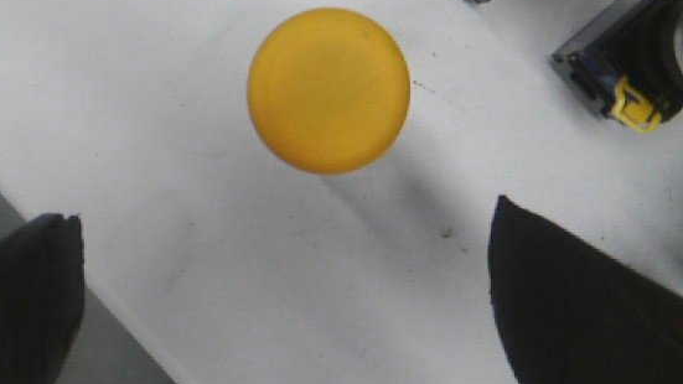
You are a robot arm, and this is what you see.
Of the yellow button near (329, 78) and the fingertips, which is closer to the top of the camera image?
The yellow button near (329, 78) is nearer the top of the camera image than the fingertips.
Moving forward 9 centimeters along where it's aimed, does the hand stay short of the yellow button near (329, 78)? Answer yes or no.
No
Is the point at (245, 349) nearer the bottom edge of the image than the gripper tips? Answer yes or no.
Yes.
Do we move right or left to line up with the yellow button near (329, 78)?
The yellow button near (329, 78) lies to the gripper's right.
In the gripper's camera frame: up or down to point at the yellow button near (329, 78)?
For pointing at the yellow button near (329, 78), the required shift in the wrist image is up.
